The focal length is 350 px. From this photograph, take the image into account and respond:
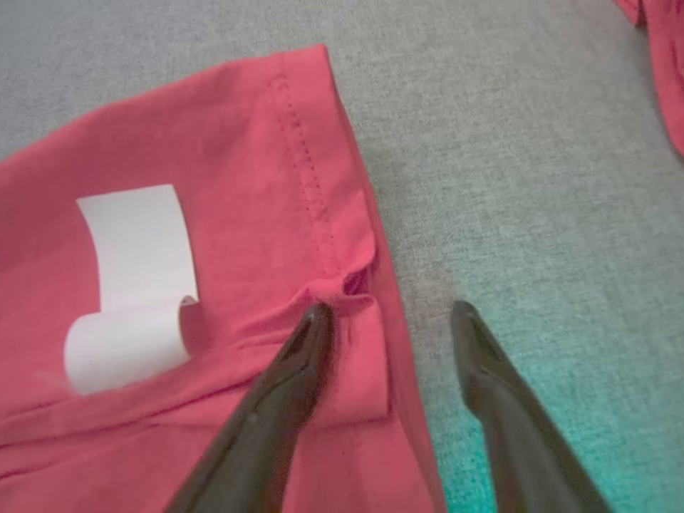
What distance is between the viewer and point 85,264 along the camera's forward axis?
107 mm

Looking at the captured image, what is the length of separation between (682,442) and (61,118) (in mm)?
233

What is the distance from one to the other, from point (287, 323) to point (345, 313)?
0.016 meters

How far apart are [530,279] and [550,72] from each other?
84mm

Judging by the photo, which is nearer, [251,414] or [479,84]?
[251,414]

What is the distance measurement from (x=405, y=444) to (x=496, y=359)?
3.2 centimetres

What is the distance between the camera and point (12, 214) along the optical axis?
0.103m

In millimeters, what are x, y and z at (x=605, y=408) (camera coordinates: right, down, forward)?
(69, 40, 81)

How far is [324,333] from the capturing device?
0.299 ft

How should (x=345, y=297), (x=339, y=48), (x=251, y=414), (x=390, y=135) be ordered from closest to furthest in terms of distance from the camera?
(x=251, y=414) < (x=345, y=297) < (x=390, y=135) < (x=339, y=48)

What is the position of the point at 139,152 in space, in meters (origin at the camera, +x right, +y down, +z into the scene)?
(-0.055, -0.028, 0.104)

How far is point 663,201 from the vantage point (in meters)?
0.099

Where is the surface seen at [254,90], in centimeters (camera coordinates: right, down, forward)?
(-2.4, -4.6, 10.3)

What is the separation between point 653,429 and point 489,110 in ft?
0.363

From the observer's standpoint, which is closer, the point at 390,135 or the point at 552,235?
the point at 552,235

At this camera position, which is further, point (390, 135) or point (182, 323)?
point (390, 135)

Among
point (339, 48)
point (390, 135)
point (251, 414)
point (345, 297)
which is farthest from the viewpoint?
point (339, 48)

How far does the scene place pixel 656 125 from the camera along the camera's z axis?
4.34 inches

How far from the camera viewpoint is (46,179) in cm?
10.2

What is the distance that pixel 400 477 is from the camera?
0.268 ft

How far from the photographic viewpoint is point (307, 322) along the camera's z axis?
0.305 feet

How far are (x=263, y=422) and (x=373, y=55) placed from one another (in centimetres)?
13.5

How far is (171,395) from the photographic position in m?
0.092
